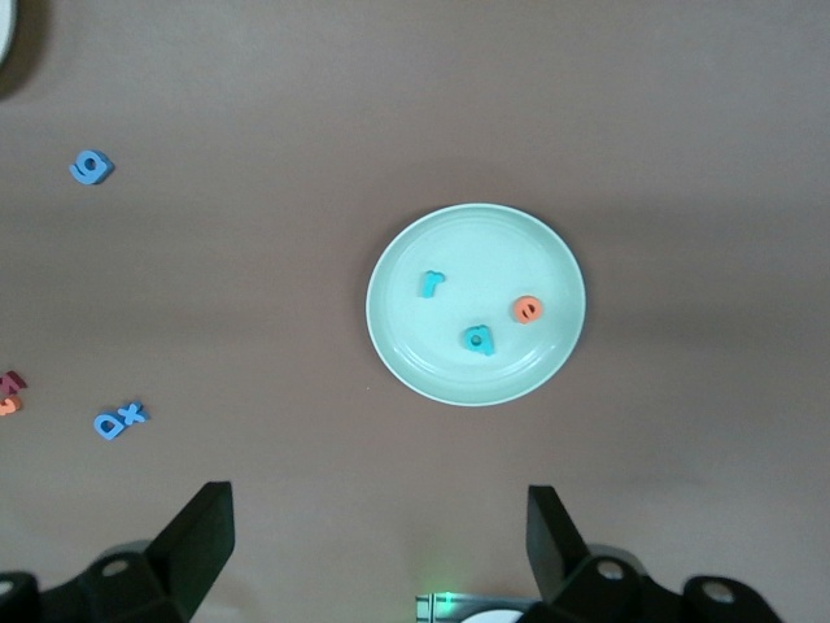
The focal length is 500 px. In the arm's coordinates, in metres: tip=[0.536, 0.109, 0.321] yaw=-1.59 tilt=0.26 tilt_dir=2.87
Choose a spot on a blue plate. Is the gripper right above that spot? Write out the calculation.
Blue plate: pixel (497, 256)
Where the gripper would land: (425, 254)
Gap right in the picture ≈ 0.065 m
Gap up in the picture ≈ -0.001 m
Picture right, in the arm's axes = (cos(yaw), sin(yaw)) = (cos(-1.59), sin(-1.59)) = (-0.019, -1.000)
Picture up, in the arm's axes = (-sin(yaw), cos(yaw)) = (1.000, -0.019)
Move = gap right × picture right + gap up × picture up = 0.065 × (-0.019, -1.000) + (-0.001) × (1.000, -0.019) = (-0.002, -0.065) m
Target = tip + move = (0.536, 0.109) + (-0.002, -0.065) = (0.534, 0.044) m
Distance to move = √((-0.002)² + (-0.065)²) = 0.065 m
Lined up (within 0.02 m)? 0.065 ≥ 0.02, so no
